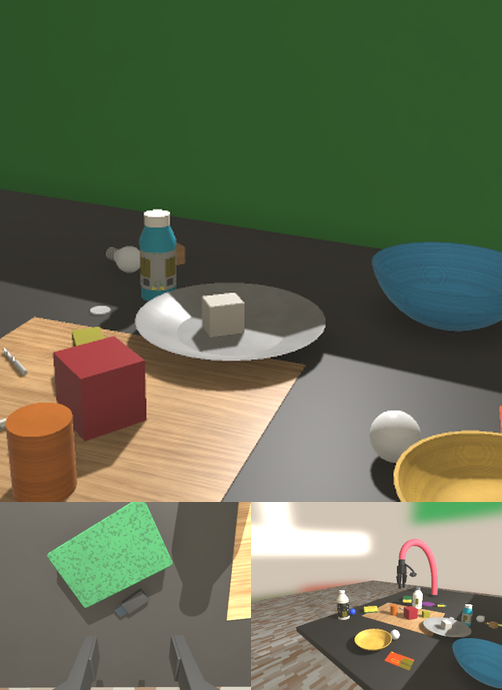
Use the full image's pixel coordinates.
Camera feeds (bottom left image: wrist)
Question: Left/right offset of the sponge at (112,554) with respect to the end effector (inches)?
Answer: left: 0.8 inches

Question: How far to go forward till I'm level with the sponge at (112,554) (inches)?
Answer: 3.0 inches

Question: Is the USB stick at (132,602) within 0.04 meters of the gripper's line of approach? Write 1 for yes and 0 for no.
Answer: 1

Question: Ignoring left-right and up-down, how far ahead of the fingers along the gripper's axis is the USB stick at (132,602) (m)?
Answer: 0.093 meters

